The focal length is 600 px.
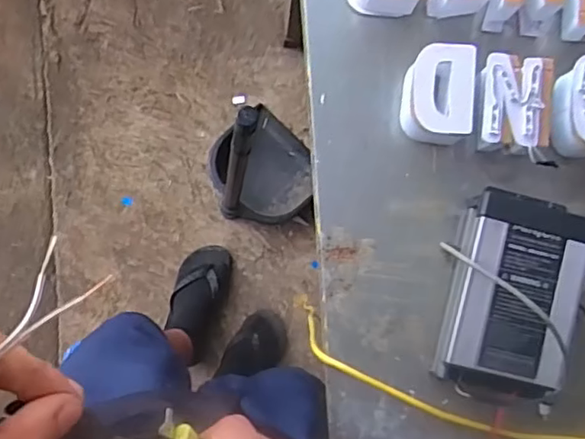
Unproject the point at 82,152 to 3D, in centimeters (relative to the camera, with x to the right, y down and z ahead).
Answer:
(-46.9, -14.8, 137.2)

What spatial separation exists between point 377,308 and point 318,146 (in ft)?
0.56

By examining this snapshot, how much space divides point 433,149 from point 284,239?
2.457ft

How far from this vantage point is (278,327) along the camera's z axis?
1313 mm

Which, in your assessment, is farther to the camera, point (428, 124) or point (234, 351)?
point (234, 351)

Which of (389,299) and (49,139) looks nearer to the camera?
(389,299)

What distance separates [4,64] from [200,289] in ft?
2.21

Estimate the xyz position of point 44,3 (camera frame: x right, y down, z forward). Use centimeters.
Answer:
(-56.1, -48.6, 141.9)

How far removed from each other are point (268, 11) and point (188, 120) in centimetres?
31.6

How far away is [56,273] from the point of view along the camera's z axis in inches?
51.77

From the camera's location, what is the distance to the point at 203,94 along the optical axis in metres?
1.42

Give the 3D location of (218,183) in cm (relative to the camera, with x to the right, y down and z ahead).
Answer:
(-16.9, -8.0, 138.9)

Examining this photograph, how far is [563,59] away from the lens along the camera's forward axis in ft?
2.12

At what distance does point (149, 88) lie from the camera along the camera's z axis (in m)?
1.41

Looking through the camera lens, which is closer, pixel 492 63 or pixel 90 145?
pixel 492 63

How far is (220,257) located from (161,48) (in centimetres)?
51.1

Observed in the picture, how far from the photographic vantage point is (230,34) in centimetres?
144.9

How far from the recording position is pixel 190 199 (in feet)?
4.53

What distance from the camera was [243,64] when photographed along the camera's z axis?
143.3 centimetres

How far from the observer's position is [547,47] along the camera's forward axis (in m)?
0.65

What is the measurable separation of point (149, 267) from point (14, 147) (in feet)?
1.33
